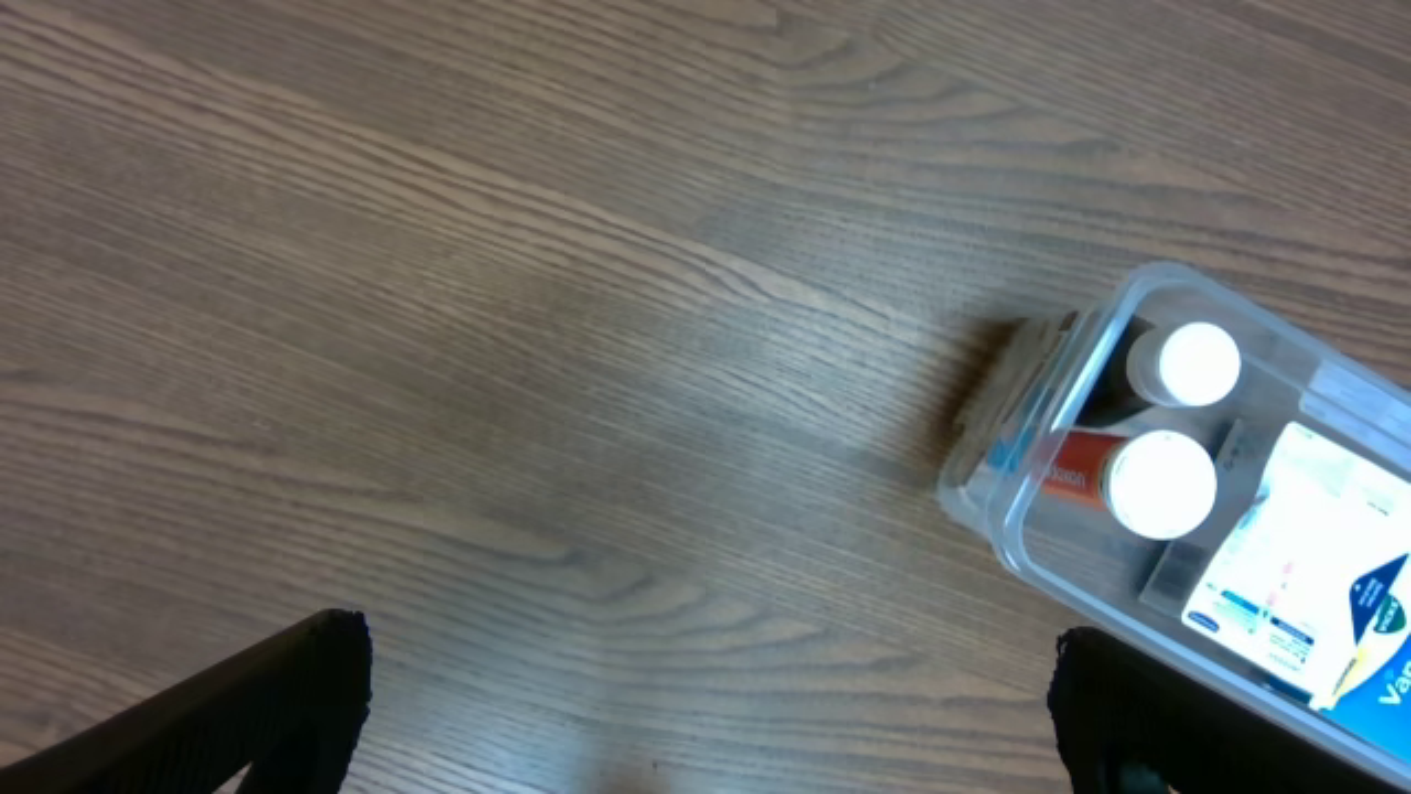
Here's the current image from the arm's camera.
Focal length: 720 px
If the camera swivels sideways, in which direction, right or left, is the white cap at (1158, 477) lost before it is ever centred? left
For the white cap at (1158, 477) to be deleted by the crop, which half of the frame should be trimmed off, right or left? right
